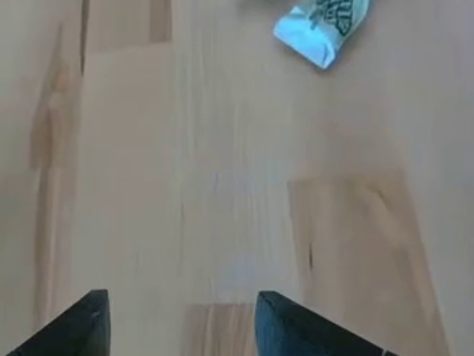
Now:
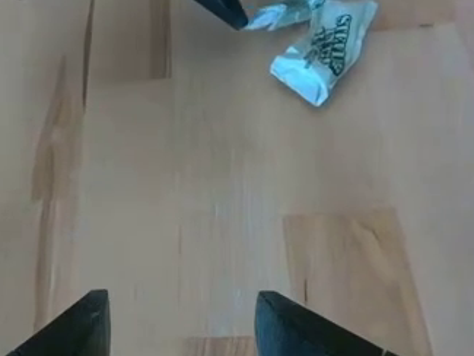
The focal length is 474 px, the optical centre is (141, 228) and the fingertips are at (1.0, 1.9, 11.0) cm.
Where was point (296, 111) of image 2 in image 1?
[302, 74]
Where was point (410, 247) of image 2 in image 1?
[419, 210]
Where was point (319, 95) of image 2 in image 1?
[325, 57]
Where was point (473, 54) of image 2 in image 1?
out of view
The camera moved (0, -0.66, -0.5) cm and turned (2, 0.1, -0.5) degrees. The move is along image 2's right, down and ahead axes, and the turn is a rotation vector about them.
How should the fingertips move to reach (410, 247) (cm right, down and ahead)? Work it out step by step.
Same point in image 1: (419, 210)
Lens distortion: small
With the camera's turn undone = (419, 210) rotated by (-2, -0.1, 0.5) degrees = (418, 229)
Parallax in y = 229 − 247 = -18 px
Pixels from centre = 229 − 228 = 1 px
Depth = (focal length × move down − pixels from centre × move ahead) ÷ parallax = (474 × (-0.66) − 1 × (-0.5)) ÷ (-18) = (-312.84 − (-0.5)) ÷ (-18) = -312.34 ÷ (-18) = 17.4 cm
Right of the camera = (x − centre x) × depth ÷ focal length = (410 − 141) × 17.4 ÷ 474 = 9.9 cm
Down from the camera = (y − centre y) × depth ÷ focal length = (247 − 228) × 17.4 ÷ 474 = 0.7 cm
Offset = (right, down, depth) − fingertips = (9.9, 0.7, 17.4) − (1.0, 1.9, 11.0) = (8.9, -1.2, 6.4) cm
Between the fingers? no
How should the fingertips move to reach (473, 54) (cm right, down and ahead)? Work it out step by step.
Same point in image 1: out of view, so can't triangulate
Estimated depth ≈ 20.5 cm
Right of the camera ≈ 14.6 cm
Down from the camera ≈ -7.6 cm
Offset = (right, down, depth) − fingertips = (14.6, -7.6, 20.5) − (1.0, 1.9, 11.0) = (13.6, -9.5, 9.5) cm
Between the fingers? no
